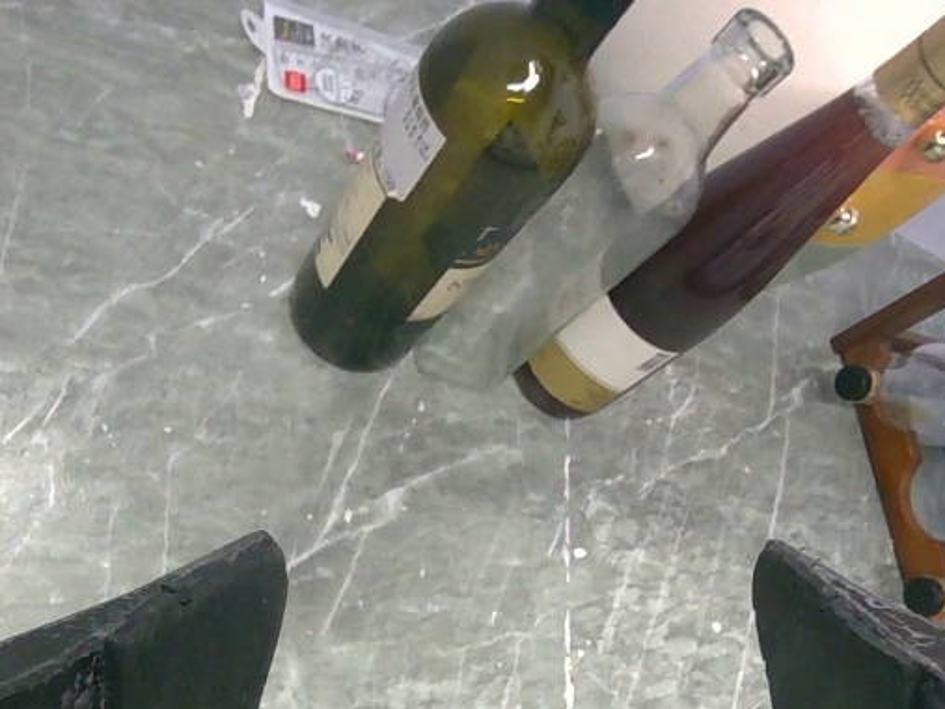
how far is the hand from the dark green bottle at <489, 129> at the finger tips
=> Around 8.0 inches, I'd say.
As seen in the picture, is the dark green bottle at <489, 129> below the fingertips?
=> No.
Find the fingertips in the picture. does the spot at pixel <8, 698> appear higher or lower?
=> In the picture, the spot at pixel <8, 698> appears lower than the fingertips.
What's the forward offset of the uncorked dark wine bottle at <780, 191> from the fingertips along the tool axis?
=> It's 9.4 inches.
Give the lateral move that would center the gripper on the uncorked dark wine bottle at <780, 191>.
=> Around 4.2 inches right.
